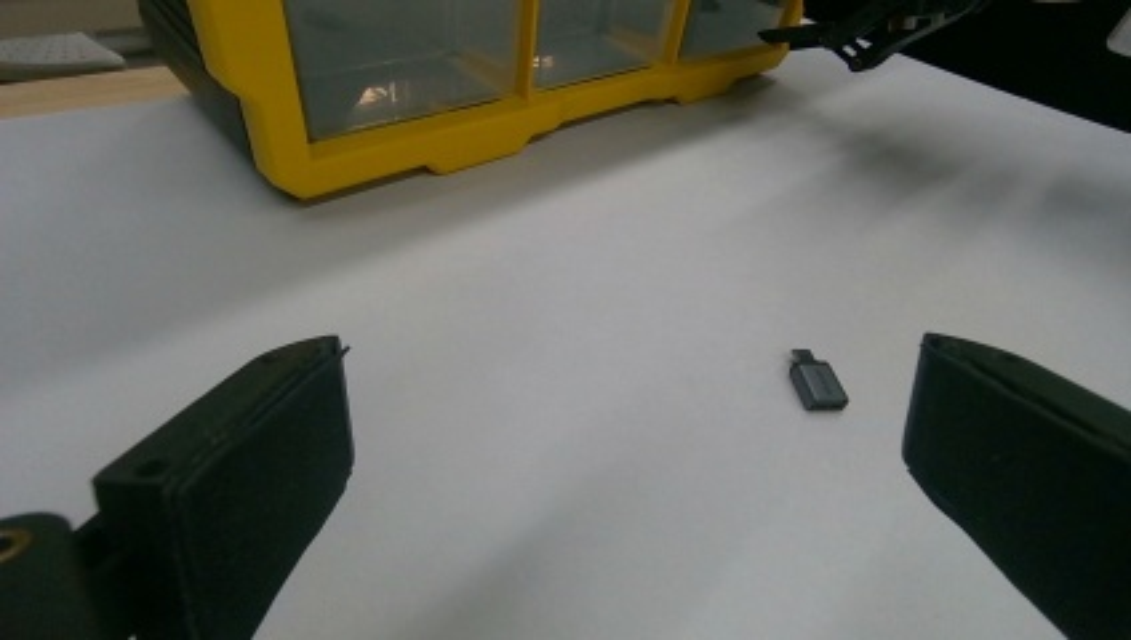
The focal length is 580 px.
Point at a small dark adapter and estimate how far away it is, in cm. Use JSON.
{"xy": [817, 388], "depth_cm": 20.4}
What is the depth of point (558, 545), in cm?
15.6
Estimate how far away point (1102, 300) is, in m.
0.282
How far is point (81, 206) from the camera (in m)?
0.234
